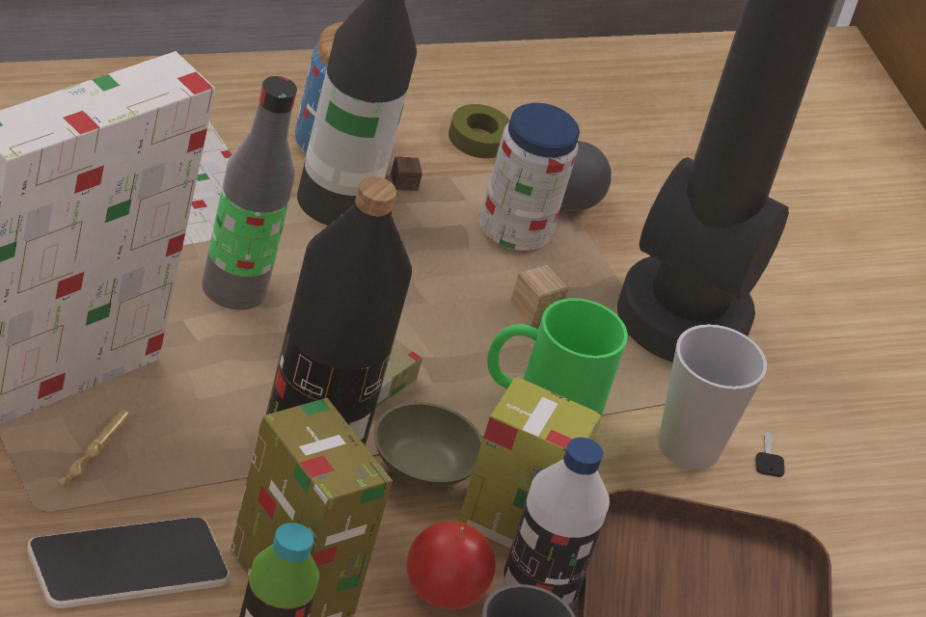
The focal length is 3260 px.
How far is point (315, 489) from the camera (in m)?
2.540
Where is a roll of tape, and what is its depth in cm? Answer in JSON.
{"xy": [473, 138], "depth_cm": 313.9}
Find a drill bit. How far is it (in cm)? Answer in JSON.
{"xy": [95, 447], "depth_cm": 272.8}
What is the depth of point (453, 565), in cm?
264.4
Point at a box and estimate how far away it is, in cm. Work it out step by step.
Pixel: (520, 454)
Endpoints: (492, 538), (556, 394)
Size in pixels = sqrt((556 - 492)^2 + (538 - 394)^2) = 158 px
Physical size: about 14.0 cm
Distance from the camera = focal length * physical size / size in pixels = 3260 * 14.0 / 158 = 288.9 cm
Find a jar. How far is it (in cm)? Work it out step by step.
Pixel: (530, 176)
Endpoints: (508, 247), (551, 105)
Size in pixels = sqrt((551 - 508)^2 + (247 - 105)^2) = 148 px
Physical size: about 14.0 cm
Distance from the camera = focal length * physical size / size in pixels = 3260 * 14.0 / 148 = 308.4 cm
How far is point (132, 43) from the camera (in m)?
3.221
